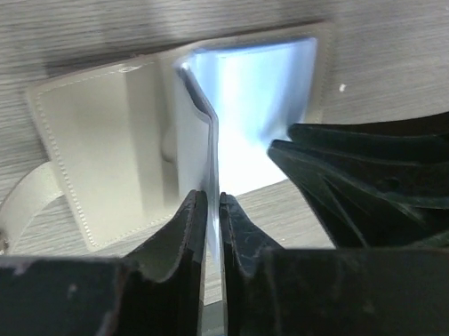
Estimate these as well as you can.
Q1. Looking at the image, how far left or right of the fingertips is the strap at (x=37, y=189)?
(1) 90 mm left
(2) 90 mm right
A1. (1) 90 mm left

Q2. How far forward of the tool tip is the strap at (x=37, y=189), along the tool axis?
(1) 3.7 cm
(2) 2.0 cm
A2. (2) 2.0 cm

